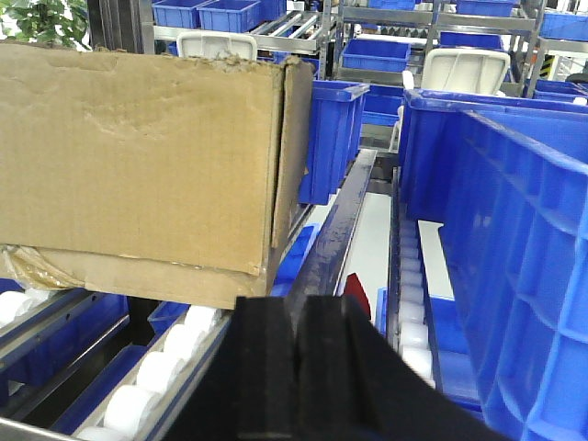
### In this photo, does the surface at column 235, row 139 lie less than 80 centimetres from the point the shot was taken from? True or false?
True.

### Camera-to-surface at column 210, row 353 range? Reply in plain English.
35.5 centimetres from the camera.

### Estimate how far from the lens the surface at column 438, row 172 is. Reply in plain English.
Close to 64.2 centimetres.

